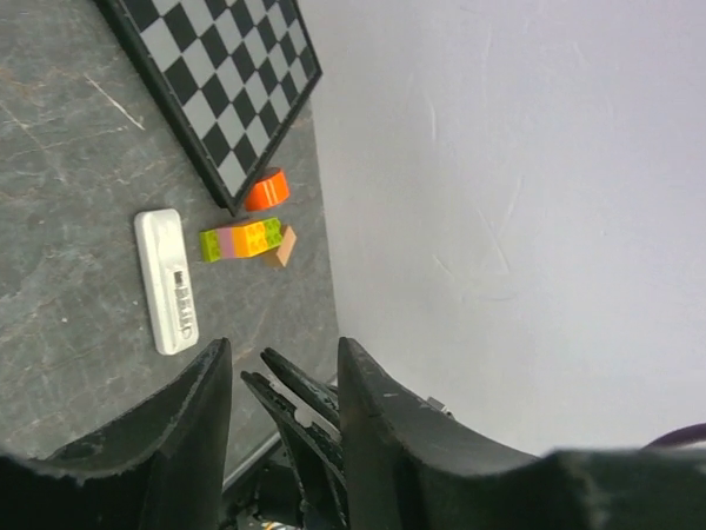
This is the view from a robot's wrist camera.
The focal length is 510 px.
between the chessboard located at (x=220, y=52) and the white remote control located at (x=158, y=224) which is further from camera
The chessboard, I'd say.
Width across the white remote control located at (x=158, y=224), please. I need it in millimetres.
Approximately 40 millimetres.
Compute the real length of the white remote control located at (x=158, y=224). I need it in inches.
Around 5.0 inches, longest side.
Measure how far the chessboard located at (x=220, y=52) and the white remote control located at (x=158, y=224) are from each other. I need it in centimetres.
Somewhere around 20.6 centimetres.
